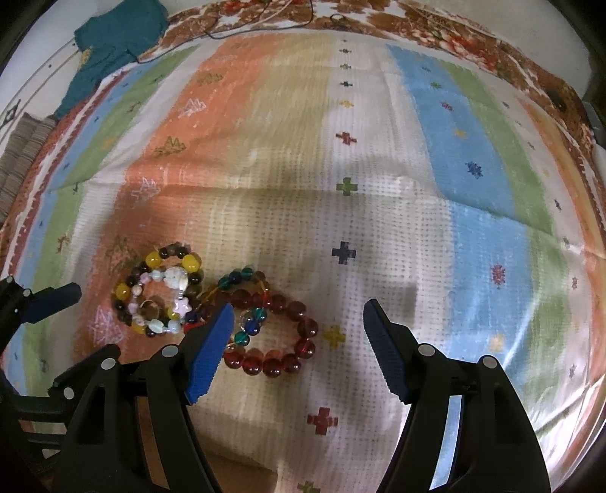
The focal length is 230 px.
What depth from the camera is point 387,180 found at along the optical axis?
0.17 meters

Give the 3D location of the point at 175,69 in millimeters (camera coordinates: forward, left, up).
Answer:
(288, 235, 332)

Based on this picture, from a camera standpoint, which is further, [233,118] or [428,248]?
[233,118]

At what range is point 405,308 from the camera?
144 mm

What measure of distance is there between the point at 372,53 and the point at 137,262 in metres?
0.45

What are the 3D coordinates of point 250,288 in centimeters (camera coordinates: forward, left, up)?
(15.7, 3.5, -2.8)

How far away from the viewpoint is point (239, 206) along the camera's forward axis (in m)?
0.18

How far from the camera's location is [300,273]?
15.8 centimetres

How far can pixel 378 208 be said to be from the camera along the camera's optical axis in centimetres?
16.9

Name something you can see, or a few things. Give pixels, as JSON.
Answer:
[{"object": "red bracelet", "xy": [282, 364]}, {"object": "yellow bracelet", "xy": [153, 261]}]

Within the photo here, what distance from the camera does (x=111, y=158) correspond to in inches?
8.37

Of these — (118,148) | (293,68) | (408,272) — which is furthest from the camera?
(293,68)

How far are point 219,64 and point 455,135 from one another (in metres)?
0.36

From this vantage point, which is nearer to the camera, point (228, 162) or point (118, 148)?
point (228, 162)

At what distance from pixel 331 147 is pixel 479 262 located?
0.16 meters

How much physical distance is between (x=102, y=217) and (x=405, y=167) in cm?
30.9

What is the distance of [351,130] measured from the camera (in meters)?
0.20

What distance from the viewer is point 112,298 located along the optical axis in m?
0.15
